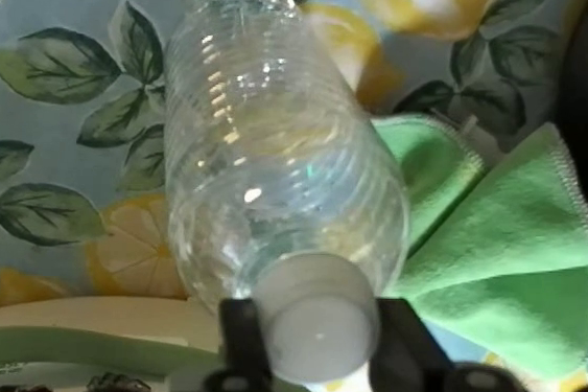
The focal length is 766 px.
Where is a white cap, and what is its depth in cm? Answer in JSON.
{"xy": [322, 334], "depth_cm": 16.0}
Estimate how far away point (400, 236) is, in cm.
19.9
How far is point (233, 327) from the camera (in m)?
0.150
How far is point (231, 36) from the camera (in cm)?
24.5
